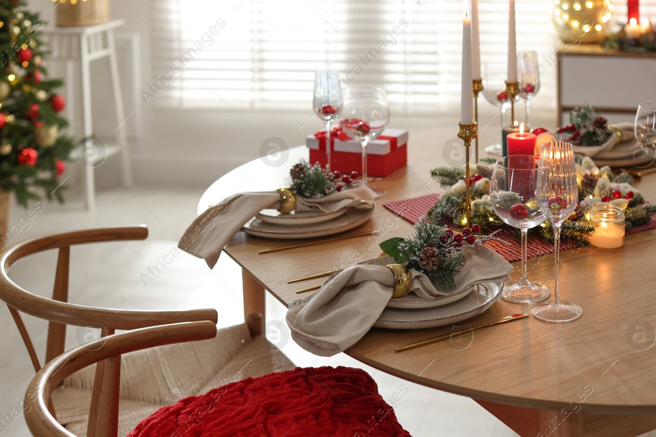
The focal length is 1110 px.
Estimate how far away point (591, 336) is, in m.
1.51
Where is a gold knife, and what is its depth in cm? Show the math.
Location: (458, 332)
Endpoints: (394, 350), (530, 313)
Size in the image = √((530 − 394)² + (350 − 313)²) = 141 px
Actual size ≈ 19.2 cm
Depth = focal length × actual size / size in the image = 1110 × 19.2 / 141 = 151.1 cm
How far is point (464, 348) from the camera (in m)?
1.50
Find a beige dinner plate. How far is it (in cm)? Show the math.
Location: (309, 228)
Endpoints: (245, 231), (371, 217)
Size in the image = √((371 − 245)² + (231 − 217)²) = 127 px
Actual size ≈ 21.6 cm
Depth = focal length × actual size / size in the image = 1110 × 21.6 / 127 = 188.8 cm
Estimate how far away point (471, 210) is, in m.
1.88
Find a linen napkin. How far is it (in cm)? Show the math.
Location: (371, 298)
Endpoints: (290, 329), (503, 258)
Size in the image = √((503 − 290)² + (329 − 258)²) = 225 px
Actual size ≈ 31.1 cm
Depth = focal length × actual size / size in the image = 1110 × 31.1 / 225 = 153.4 cm
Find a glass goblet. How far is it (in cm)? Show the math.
Location: (556, 213)
Endpoints: (556, 140), (556, 321)
Size in the image = 321 − 140 = 181 px
Actual size ≈ 24.7 cm
Depth = focal length × actual size / size in the image = 1110 × 24.7 / 181 = 151.5 cm
